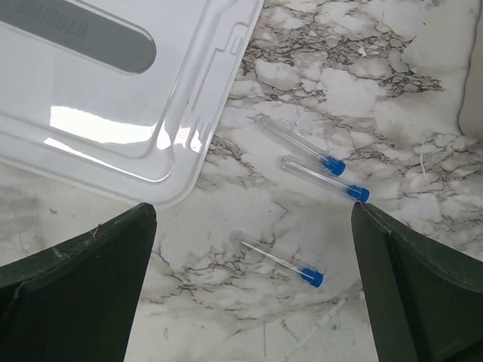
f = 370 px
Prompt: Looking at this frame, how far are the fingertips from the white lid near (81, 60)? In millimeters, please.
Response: 196

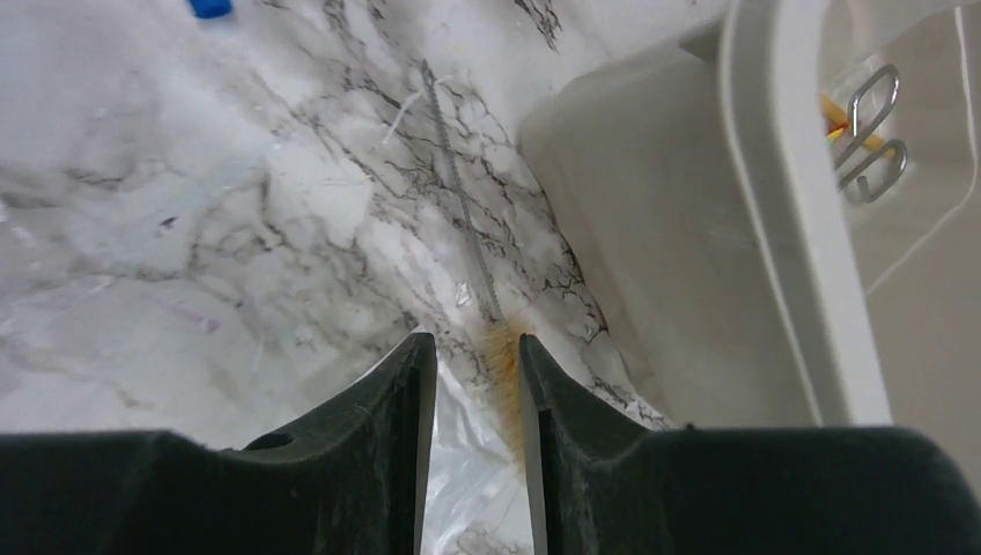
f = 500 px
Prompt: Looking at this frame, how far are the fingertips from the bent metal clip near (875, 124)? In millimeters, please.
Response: 306

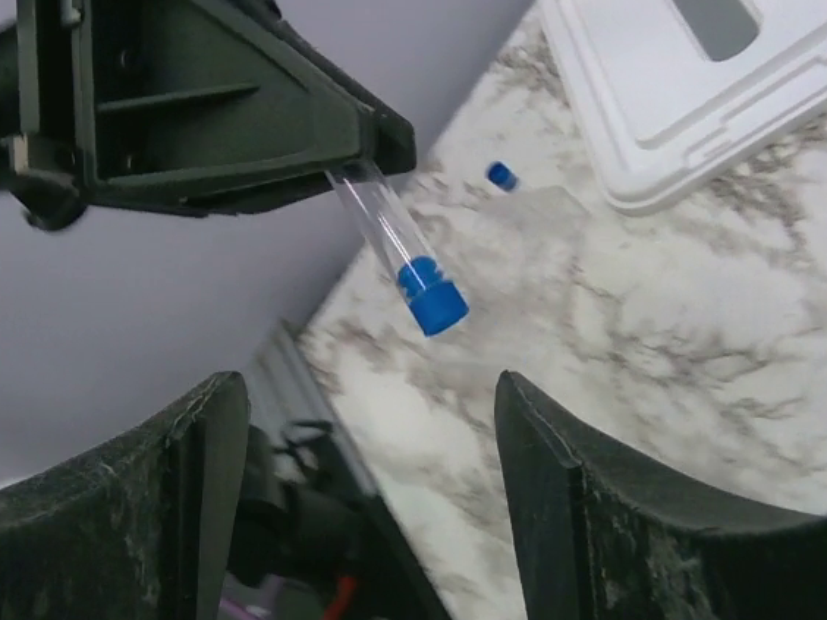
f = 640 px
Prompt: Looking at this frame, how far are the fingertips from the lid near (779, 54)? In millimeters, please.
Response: 346

